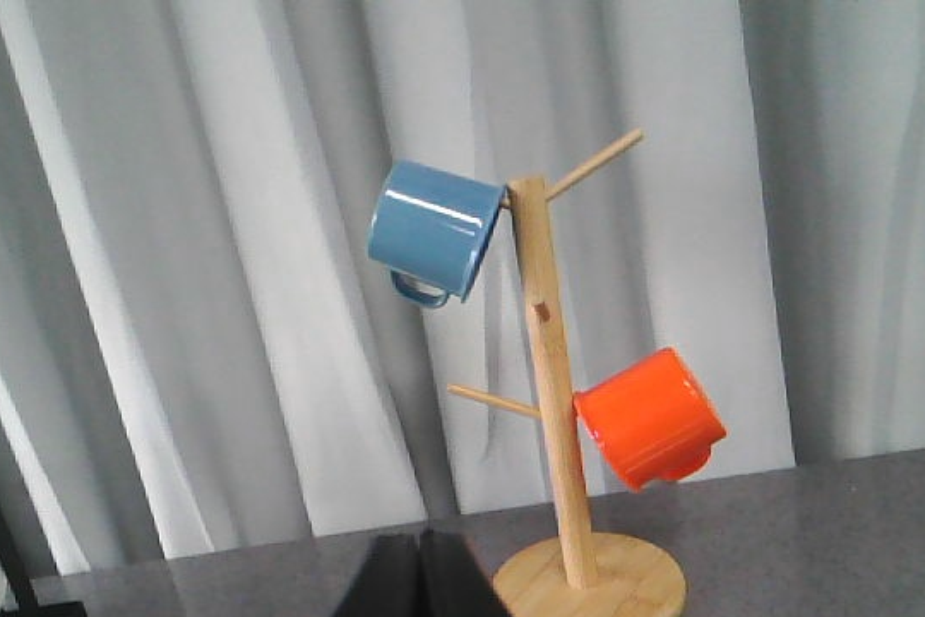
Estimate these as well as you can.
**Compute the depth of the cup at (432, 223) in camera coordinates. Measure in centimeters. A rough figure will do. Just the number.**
48

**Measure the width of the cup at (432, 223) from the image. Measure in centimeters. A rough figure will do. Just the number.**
7

